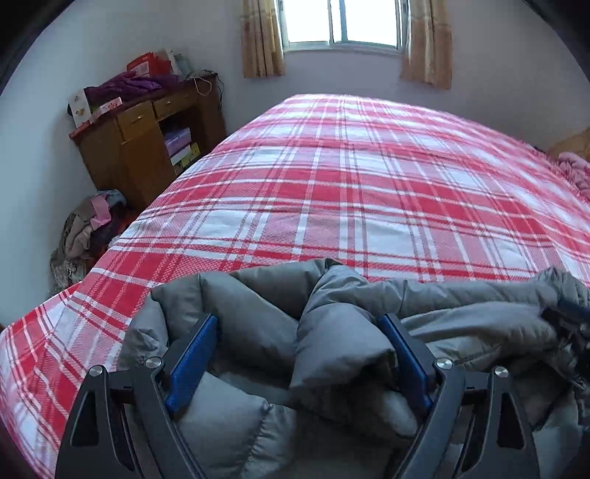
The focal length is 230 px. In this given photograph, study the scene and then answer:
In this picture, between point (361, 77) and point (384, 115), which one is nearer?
point (384, 115)

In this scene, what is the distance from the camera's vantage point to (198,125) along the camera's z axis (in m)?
1.442

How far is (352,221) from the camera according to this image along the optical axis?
0.207 m

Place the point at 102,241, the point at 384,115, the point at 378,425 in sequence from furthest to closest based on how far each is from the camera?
the point at 102,241, the point at 384,115, the point at 378,425

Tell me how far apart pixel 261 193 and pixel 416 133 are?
419 mm

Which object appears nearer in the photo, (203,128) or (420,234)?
(420,234)

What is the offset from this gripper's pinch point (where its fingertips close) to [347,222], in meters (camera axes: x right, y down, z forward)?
(0.046, -0.064, 0.076)

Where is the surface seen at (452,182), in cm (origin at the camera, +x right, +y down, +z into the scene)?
(22.5, -10.2, 26.3)

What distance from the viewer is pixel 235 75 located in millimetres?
1387

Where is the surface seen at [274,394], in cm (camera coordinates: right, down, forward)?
(-1.2, 7.1, 9.9)

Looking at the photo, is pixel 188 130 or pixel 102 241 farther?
pixel 188 130

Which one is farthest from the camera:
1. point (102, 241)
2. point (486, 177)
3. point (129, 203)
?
point (129, 203)

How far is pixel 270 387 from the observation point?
4.03 inches

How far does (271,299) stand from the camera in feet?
0.418

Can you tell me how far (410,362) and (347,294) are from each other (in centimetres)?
4.8

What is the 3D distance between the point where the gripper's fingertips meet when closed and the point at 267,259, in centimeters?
6.3

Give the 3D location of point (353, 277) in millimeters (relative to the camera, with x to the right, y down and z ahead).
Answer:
(30, 13, 120)

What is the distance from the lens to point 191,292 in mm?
117

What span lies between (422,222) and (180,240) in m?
0.244

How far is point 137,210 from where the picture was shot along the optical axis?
1.146 metres

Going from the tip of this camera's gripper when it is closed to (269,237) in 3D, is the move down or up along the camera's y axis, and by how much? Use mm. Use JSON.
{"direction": "up", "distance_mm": 49}

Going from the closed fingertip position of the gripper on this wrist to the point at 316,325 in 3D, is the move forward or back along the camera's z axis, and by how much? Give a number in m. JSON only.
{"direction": "back", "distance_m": 0.034}

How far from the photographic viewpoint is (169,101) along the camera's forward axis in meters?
1.038

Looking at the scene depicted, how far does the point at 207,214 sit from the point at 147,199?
1.218 metres

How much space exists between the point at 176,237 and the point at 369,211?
199 millimetres

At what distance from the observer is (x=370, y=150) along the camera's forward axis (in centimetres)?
33.3
